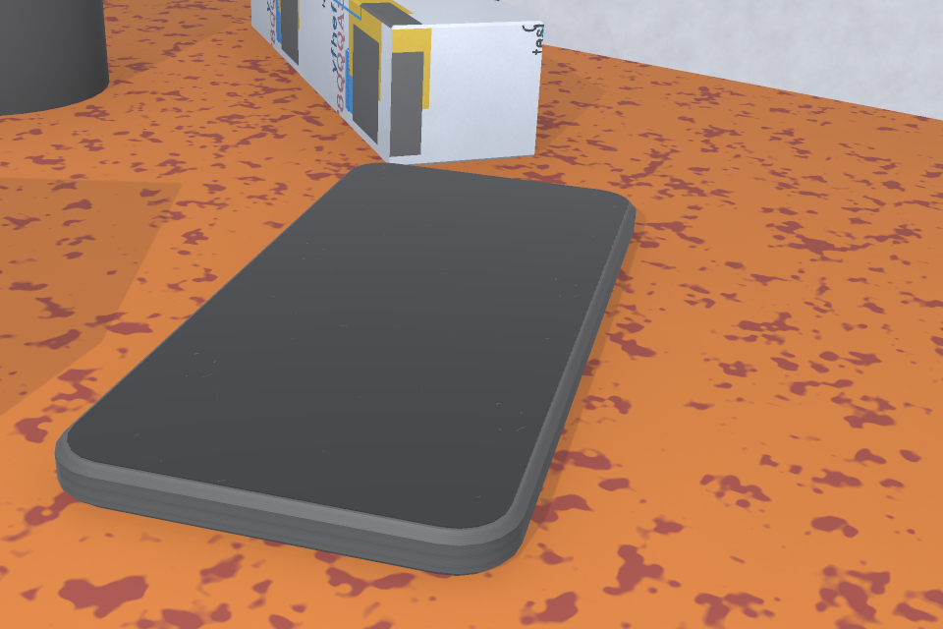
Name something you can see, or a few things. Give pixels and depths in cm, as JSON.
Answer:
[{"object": "box", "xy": [417, 72], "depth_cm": 33.2}]

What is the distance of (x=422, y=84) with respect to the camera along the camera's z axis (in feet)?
1.095

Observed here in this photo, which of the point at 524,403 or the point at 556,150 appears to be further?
the point at 556,150

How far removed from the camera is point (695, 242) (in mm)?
301

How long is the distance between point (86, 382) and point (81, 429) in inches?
1.26

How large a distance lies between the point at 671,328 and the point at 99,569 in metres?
0.130

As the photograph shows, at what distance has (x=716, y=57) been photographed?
285.6 cm

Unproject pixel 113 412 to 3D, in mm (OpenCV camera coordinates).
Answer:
(-59, 16, 198)

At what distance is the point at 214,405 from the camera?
0.661 feet

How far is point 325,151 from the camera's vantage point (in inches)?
13.85

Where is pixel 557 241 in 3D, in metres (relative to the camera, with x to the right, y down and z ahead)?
(0.020, -0.017, 0.275)

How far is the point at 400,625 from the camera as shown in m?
0.166

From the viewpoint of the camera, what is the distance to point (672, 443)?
213 millimetres

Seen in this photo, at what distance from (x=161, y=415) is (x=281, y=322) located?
0.039m

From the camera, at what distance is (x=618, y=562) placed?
18.1 centimetres

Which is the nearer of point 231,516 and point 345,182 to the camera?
point 231,516

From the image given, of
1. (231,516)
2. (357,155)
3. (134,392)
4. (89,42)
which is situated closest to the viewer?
(231,516)
